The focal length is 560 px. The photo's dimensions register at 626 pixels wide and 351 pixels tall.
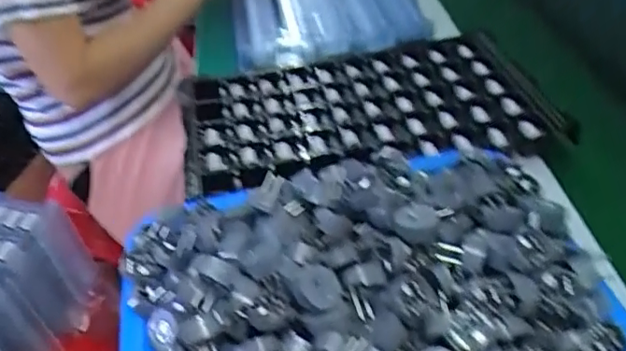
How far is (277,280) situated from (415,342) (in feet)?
0.328

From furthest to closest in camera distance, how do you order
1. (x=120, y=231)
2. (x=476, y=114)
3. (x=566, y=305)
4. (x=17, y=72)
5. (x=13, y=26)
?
(x=120, y=231) > (x=17, y=72) > (x=13, y=26) > (x=476, y=114) > (x=566, y=305)

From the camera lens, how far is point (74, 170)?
848 millimetres

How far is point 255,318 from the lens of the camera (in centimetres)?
35.6

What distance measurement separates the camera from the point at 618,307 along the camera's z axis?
350 millimetres

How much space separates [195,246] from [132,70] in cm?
39.8

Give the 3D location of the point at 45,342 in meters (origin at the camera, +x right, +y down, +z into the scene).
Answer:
(-0.322, 0.201, 0.672)

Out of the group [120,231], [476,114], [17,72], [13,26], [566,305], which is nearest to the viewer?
[566,305]

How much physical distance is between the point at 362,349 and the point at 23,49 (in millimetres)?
594

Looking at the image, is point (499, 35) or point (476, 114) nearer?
point (476, 114)

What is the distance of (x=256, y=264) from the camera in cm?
35.9

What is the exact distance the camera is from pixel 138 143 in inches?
31.83

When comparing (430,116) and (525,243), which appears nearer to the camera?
(525,243)

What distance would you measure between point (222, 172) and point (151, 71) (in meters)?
0.277

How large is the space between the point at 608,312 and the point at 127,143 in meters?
0.661

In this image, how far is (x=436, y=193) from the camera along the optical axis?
402 millimetres

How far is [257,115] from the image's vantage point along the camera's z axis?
22.25 inches

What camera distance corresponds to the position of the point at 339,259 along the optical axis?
37.1 cm

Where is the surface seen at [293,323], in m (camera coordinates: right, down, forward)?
(-0.012, 0.094, 0.353)

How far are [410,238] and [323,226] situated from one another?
6.3 cm

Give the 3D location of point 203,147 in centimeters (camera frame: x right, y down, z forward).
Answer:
(-10.5, -2.6, 53.4)

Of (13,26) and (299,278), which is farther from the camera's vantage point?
(13,26)

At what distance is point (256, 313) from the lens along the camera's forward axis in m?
0.355
